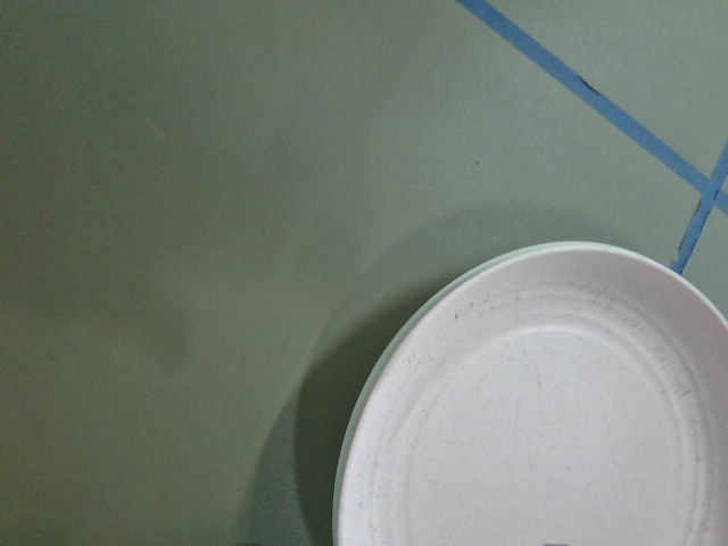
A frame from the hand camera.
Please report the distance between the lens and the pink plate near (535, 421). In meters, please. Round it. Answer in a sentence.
The camera is separated from the pink plate near (535, 421) by 0.25 meters.

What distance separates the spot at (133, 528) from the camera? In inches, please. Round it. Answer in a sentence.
The camera is separated from the spot at (133, 528) by 9 inches.

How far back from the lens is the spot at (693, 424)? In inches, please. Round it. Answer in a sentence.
From the lens, the spot at (693, 424) is about 11 inches away.

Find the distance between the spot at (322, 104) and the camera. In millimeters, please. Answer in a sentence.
The spot at (322, 104) lies at roughly 237 millimeters from the camera.

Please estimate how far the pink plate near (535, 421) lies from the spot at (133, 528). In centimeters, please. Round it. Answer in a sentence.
The distance from the pink plate near (535, 421) to the spot at (133, 528) is 18 centimeters.

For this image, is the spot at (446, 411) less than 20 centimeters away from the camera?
No.

